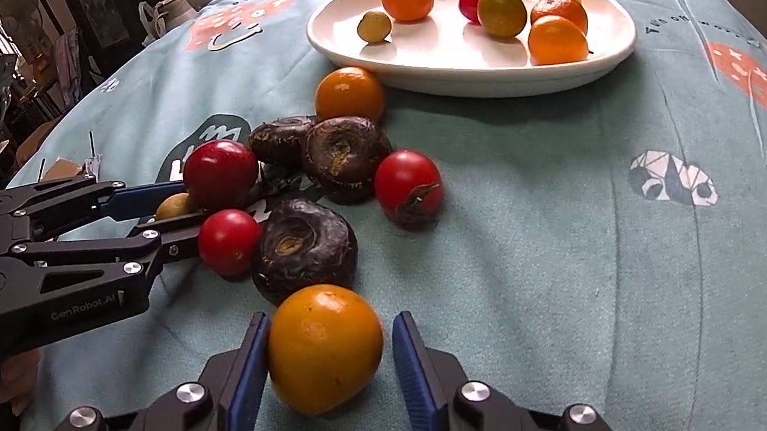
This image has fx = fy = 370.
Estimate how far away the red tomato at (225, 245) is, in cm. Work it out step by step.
True span ~ 2.9 cm
Edge pixels: (216, 272), (237, 210)
Span in pixels = sqrt((237 - 216)**2 + (272 - 210)**2) = 65 px
Depth = focal length * true span / span in pixels = 370 * 2.9 / 65 = 16.5 cm
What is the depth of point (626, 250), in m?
0.114
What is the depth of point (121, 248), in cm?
13.0
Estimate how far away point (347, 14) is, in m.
0.294
